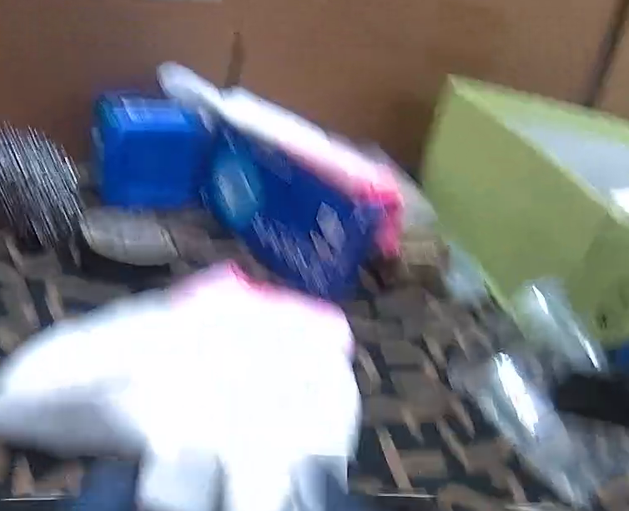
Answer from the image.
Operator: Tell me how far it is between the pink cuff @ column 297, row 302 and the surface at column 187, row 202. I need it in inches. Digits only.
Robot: 4.4
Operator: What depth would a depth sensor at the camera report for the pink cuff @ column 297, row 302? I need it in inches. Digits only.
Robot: 11.1
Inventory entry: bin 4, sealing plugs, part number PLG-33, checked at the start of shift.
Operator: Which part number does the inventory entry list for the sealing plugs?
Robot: The part number listed for the sealing plugs is PLG-33.
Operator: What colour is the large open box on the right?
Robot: The large open box is light green.
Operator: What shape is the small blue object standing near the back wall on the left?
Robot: It is roughly a rectangular block.
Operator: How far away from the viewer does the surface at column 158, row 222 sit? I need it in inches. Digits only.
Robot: 13.1
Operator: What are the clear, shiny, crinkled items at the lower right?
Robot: clear plastic packaging
